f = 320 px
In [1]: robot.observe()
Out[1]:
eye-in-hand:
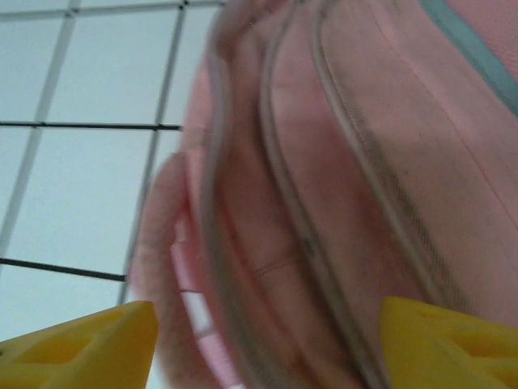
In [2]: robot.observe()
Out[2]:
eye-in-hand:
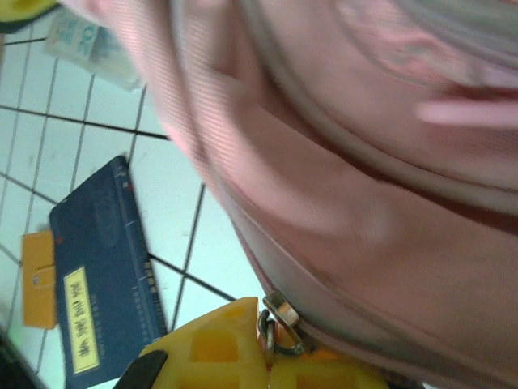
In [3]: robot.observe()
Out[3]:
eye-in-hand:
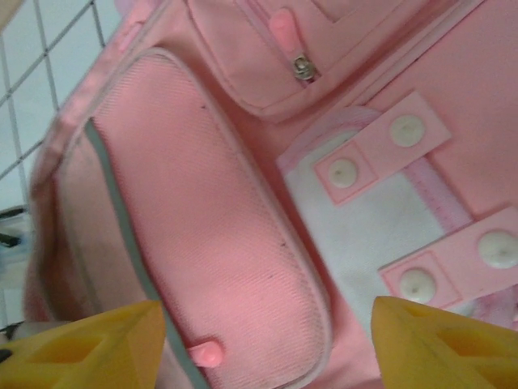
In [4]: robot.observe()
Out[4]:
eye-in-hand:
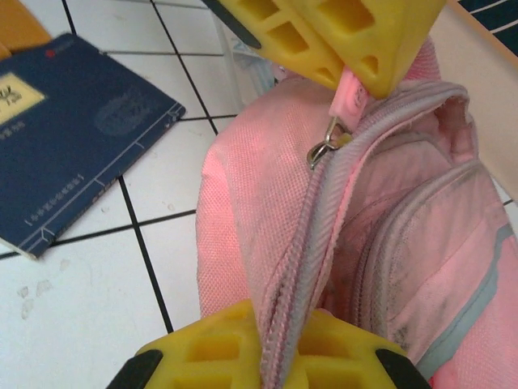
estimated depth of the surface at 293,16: 7.9 cm
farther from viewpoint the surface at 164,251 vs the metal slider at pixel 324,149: the surface at 164,251
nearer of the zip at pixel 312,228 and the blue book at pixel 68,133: the zip
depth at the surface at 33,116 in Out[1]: 24.1 cm
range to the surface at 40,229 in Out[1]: 21.4 cm
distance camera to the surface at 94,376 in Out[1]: 6.3 cm
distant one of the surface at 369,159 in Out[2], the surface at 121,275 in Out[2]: the surface at 121,275 in Out[2]
